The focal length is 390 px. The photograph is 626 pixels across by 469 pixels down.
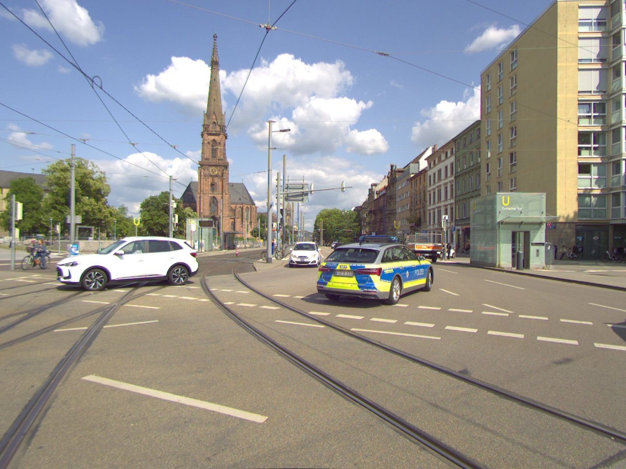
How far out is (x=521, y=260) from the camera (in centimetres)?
2332

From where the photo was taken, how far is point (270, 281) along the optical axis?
1352 centimetres

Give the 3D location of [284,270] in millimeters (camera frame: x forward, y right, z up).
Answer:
(18311, -1372, -1648)

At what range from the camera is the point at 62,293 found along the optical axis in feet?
34.2

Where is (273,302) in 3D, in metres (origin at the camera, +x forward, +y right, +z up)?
(9.12, -0.95, -1.55)

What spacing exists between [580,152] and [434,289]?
33.1m

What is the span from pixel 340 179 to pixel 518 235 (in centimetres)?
1419

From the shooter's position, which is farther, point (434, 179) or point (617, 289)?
point (434, 179)

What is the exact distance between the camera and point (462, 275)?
16.0 meters

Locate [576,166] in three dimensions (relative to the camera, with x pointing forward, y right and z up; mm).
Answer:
(39716, 26131, 6496)

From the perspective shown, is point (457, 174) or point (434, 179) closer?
point (457, 174)

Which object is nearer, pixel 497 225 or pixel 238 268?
pixel 238 268

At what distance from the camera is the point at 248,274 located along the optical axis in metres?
16.1

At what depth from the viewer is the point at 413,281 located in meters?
10.6

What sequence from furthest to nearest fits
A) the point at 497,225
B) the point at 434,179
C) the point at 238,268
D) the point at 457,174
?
1. the point at 434,179
2. the point at 457,174
3. the point at 497,225
4. the point at 238,268

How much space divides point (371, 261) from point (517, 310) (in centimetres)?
312

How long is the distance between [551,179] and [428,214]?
36.5 meters

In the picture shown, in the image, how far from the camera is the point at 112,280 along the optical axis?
11.6 metres

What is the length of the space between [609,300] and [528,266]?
11.0 metres

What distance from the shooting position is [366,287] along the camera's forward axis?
27.6 feet

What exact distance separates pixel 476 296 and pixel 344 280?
3913 millimetres

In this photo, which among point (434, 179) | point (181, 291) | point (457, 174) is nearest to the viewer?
point (181, 291)

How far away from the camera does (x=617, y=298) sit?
10349 millimetres
